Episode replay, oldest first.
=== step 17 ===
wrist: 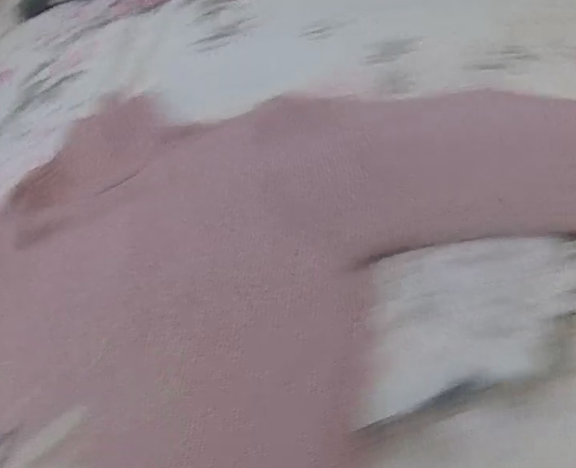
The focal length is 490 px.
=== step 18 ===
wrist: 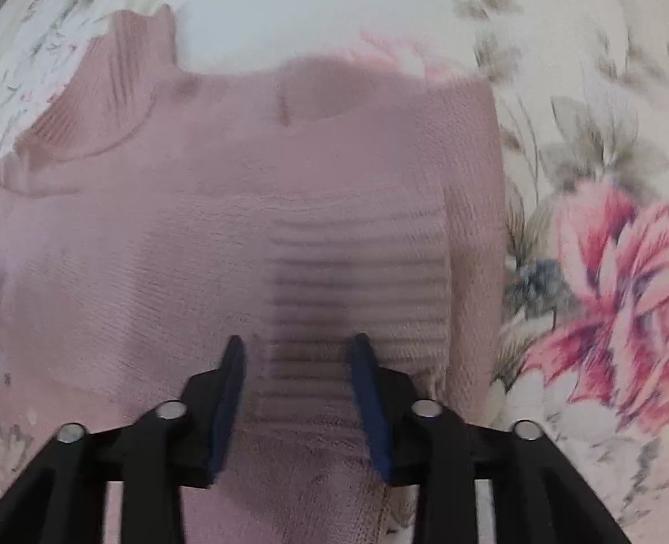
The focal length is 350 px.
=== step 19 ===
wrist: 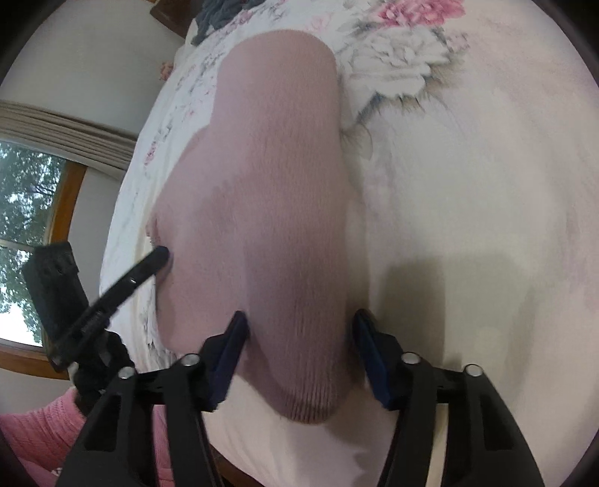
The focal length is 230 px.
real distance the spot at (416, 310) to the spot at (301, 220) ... 7.8 centimetres.
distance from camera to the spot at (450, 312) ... 9.9 centimetres.
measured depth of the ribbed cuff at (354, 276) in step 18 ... 12.4 centimetres.
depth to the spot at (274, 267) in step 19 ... 11.1 centimetres.
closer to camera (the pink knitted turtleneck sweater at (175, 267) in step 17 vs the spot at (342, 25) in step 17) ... The pink knitted turtleneck sweater at (175, 267) in step 17.
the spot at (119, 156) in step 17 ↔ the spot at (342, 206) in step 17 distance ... 26.6 centimetres.
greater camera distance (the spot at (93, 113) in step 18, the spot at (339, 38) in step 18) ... The spot at (93, 113) in step 18.
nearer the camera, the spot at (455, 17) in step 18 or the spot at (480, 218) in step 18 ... The spot at (480, 218) in step 18.
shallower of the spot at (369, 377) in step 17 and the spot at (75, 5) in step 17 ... The spot at (369, 377) in step 17.
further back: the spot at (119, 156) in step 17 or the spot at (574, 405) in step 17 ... The spot at (119, 156) in step 17.
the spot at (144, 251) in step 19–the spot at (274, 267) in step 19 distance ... 43.5 centimetres.
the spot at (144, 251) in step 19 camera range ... 40.7 centimetres.
